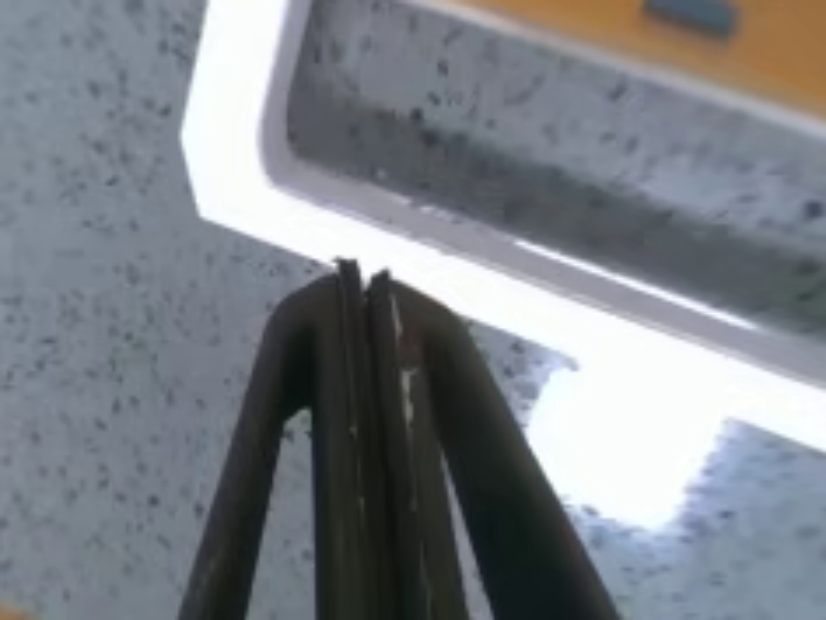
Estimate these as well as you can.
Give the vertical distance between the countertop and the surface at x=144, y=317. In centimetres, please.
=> 0.0 centimeters
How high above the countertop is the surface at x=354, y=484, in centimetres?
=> 15.4 centimeters
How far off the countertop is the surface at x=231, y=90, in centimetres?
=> 3.5 centimeters
